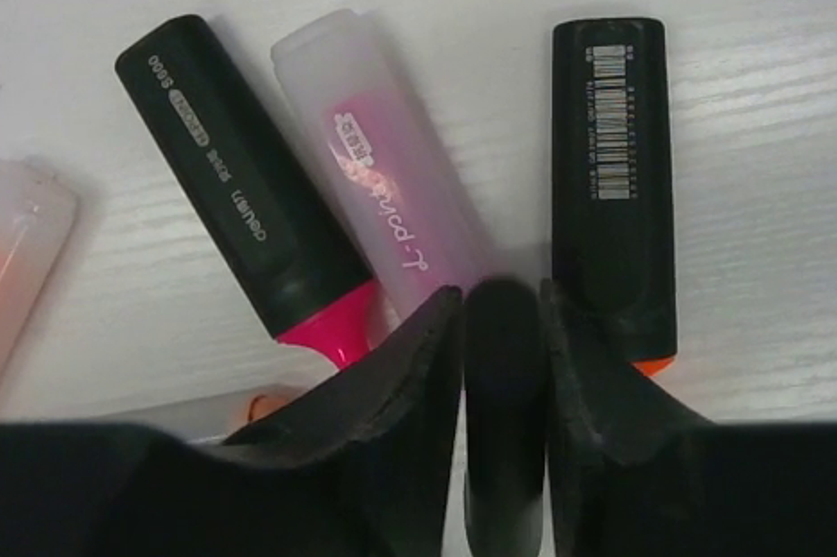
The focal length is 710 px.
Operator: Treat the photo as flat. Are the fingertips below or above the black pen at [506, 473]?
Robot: above
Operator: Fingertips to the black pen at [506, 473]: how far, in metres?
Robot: 0.035
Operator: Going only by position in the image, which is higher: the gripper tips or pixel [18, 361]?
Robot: the gripper tips
